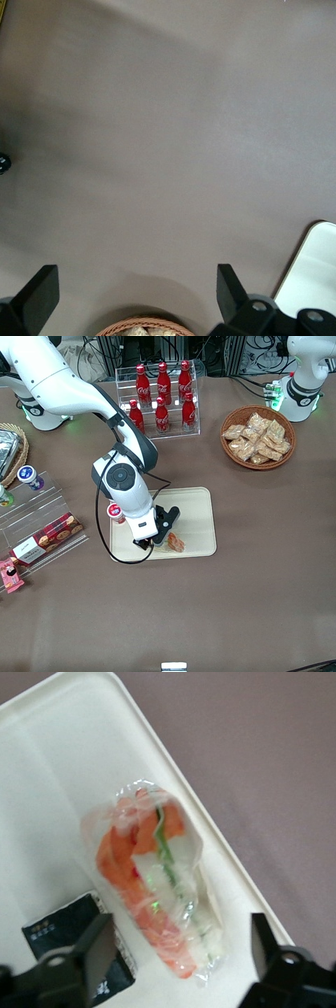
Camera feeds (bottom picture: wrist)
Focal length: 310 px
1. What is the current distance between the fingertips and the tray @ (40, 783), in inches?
approx 6.9 inches
